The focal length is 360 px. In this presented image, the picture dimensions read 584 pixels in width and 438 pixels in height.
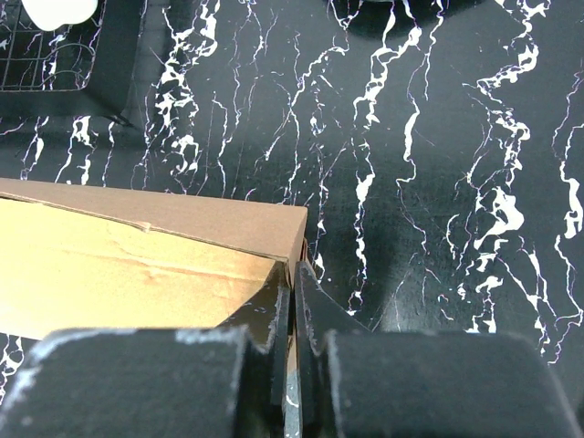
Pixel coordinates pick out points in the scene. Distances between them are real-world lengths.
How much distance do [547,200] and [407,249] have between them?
127 mm

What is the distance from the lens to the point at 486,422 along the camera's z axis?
0.028 m

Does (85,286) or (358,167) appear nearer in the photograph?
(85,286)

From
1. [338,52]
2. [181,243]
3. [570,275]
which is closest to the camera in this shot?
[181,243]

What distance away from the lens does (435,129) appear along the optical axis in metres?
0.333

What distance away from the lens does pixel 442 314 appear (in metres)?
0.305

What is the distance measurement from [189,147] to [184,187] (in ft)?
0.142

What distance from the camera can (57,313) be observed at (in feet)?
0.570

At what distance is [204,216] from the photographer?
0.573ft

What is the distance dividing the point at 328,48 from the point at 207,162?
0.171 meters

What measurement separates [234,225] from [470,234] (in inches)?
9.14

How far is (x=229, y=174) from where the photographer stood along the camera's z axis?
1.181ft

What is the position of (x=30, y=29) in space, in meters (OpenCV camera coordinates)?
(-0.327, -0.239, 0.437)

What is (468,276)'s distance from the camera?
0.306 m

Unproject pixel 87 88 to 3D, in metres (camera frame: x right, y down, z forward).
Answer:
(-0.187, -0.121, 0.318)

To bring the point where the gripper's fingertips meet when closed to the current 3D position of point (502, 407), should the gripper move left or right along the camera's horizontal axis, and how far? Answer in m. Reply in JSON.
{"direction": "right", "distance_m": 0.019}

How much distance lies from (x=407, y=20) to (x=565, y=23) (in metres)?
0.142

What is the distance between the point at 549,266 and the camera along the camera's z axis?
0.973 ft

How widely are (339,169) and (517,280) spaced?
18.1 centimetres

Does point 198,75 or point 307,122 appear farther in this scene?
point 198,75

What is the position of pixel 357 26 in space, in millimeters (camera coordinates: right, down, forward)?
(63, -201, 364)

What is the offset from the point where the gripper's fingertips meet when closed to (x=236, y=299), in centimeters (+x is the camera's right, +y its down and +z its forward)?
(-2.3, 1.3, 0.4)

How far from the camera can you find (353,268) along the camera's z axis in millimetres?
324

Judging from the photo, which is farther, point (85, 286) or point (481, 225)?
point (481, 225)

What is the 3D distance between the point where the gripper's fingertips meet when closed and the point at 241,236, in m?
0.027

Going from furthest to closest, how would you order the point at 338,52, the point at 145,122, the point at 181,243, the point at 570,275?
the point at 145,122 > the point at 338,52 > the point at 570,275 > the point at 181,243

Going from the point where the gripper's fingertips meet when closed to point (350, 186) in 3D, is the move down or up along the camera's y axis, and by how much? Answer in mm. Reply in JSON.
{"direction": "up", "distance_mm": 54}
